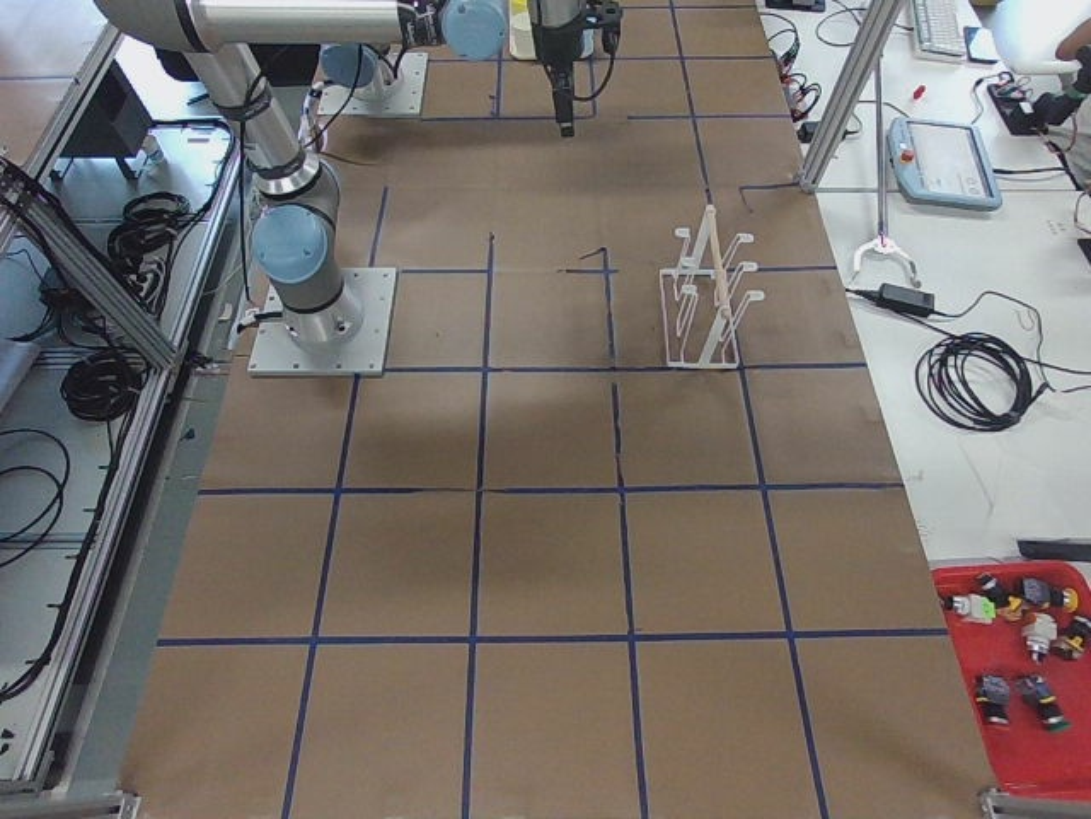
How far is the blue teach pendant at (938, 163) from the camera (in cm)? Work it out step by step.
Real span: about 23.3 cm
Edges: (888, 163), (987, 163)
Span in the image = 987 - 888 = 99 px
Focal length: about 630 px
Depth = focal length * real span / span in the image = 630 * 23.3 / 99 = 148.3 cm
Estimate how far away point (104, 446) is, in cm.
184.5
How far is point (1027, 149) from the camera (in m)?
1.58
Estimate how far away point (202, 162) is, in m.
2.42
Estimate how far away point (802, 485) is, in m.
1.06
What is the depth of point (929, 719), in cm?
88.5
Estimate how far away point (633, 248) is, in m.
1.33
